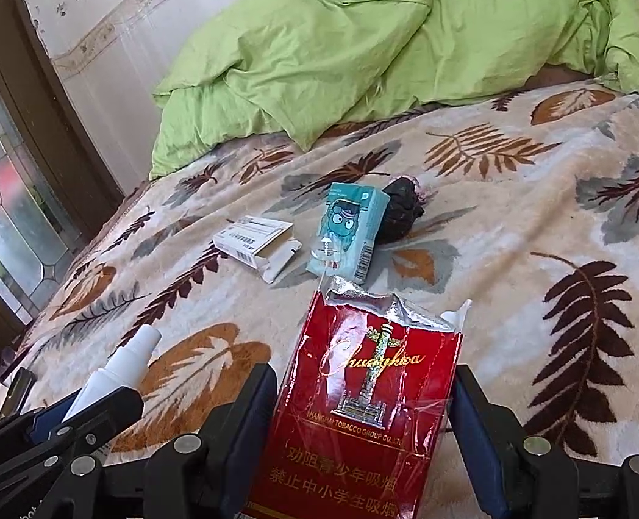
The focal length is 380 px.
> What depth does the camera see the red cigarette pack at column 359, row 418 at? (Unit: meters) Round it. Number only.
0.10
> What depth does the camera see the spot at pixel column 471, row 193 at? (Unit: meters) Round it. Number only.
0.32
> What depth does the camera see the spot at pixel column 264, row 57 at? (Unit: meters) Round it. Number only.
0.60
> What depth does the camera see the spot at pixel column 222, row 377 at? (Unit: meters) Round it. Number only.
0.26
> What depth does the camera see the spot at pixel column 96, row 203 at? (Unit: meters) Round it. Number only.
1.09
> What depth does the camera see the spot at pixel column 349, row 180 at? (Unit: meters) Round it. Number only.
0.45
